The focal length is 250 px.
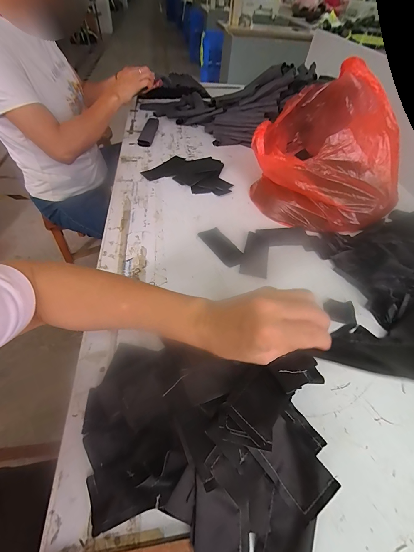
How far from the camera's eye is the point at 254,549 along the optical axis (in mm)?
257

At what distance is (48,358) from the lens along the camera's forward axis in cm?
113.0

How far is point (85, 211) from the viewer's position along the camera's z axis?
0.919 m

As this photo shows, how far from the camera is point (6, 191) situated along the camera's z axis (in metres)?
2.024

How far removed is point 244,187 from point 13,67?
663 mm

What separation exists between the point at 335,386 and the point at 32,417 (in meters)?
1.139

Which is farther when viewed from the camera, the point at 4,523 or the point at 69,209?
the point at 69,209

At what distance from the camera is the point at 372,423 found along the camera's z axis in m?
0.350

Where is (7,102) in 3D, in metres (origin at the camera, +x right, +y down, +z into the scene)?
(-0.500, -0.436, 0.630)

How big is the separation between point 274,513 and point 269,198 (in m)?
0.584

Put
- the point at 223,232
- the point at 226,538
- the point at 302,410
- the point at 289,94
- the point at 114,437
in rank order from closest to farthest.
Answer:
1. the point at 226,538
2. the point at 114,437
3. the point at 302,410
4. the point at 223,232
5. the point at 289,94

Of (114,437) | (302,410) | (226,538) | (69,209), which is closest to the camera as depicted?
(226,538)

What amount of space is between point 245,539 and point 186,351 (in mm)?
194

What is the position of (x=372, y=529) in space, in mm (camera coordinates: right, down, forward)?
(184, 282, 279)

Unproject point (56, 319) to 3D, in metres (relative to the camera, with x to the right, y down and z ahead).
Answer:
(-0.155, 0.045, 0.258)

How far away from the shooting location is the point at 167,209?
61.8cm

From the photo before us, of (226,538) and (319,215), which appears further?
(319,215)

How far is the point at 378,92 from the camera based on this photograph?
53.2cm

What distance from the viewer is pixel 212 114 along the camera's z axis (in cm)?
90.0

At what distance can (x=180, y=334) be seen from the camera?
0.794 feet

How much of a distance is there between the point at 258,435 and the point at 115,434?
16.8 centimetres

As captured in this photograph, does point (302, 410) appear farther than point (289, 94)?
No

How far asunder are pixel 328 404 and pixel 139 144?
0.872 meters
